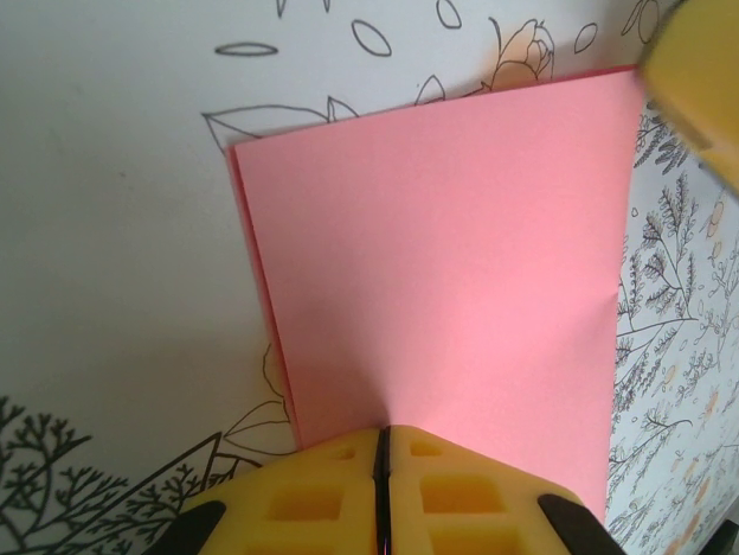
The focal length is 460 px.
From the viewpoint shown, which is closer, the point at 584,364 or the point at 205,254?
the point at 205,254

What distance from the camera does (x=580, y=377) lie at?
0.140 metres

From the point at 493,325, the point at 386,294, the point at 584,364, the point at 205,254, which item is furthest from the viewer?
the point at 584,364

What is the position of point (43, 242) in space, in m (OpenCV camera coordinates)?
(-0.035, -0.004, 0.050)

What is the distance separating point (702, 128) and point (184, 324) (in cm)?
9.3

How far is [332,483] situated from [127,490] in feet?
0.094

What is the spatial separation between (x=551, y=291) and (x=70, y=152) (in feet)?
0.335

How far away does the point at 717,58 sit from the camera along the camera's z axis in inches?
3.06

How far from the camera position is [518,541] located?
5.5 centimetres

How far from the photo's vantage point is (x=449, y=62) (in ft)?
0.246

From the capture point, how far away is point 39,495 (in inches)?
2.25

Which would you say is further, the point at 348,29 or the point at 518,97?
the point at 518,97

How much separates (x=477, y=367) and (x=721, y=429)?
0.953 feet

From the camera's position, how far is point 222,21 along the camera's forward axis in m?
0.054

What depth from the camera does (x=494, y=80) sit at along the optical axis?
8.2cm

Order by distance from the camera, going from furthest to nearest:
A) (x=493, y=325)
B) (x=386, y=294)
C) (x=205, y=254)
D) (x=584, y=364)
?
(x=584, y=364) → (x=493, y=325) → (x=386, y=294) → (x=205, y=254)

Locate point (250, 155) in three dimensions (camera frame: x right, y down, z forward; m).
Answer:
(-0.016, -0.016, 0.060)

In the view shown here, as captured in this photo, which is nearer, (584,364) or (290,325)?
(290,325)

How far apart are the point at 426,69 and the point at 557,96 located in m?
0.035

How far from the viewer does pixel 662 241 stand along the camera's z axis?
0.148m

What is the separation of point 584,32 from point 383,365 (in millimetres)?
79

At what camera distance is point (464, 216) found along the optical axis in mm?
88

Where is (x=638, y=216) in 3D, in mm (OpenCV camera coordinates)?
(78, -18, 133)
